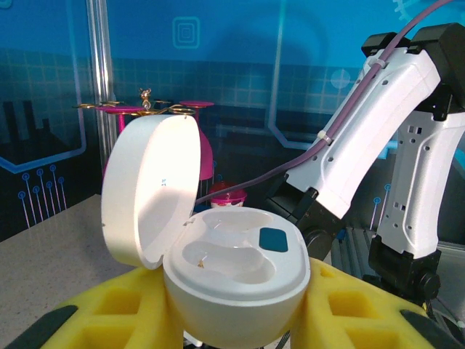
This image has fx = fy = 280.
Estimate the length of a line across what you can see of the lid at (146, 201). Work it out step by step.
Real size ≈ 3.8 cm
Edge pixels: (134, 265), (164, 114)
Size in pixels = √((164 − 134)² + (265 − 114)²) = 154 px
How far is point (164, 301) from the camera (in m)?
0.065
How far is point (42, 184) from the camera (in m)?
0.702
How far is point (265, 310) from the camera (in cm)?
6.0
